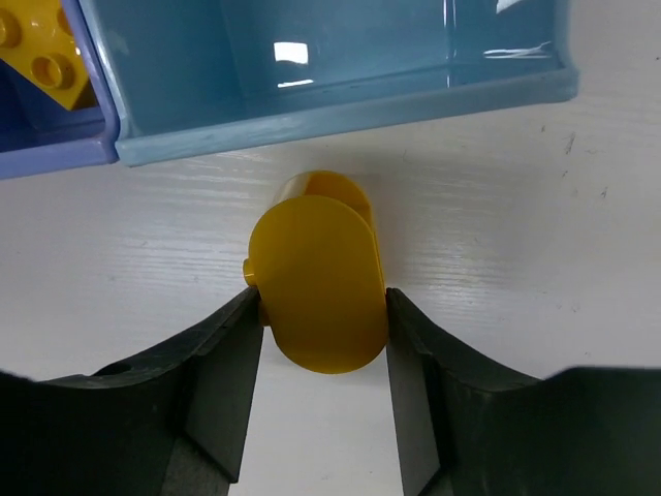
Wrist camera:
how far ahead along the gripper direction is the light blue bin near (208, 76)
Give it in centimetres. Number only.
1.4
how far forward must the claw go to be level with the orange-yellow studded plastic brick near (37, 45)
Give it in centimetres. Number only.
2.6
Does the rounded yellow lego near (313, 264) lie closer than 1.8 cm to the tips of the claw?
nope
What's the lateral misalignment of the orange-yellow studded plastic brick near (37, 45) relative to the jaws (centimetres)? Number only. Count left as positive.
+7.4
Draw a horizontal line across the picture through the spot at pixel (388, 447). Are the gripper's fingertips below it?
nope
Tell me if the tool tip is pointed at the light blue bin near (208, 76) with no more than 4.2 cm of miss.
nope
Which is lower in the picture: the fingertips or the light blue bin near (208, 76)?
the fingertips
